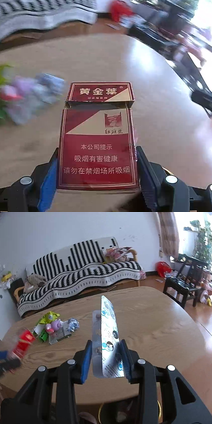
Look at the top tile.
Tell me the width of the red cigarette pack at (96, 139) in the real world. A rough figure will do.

2 inches

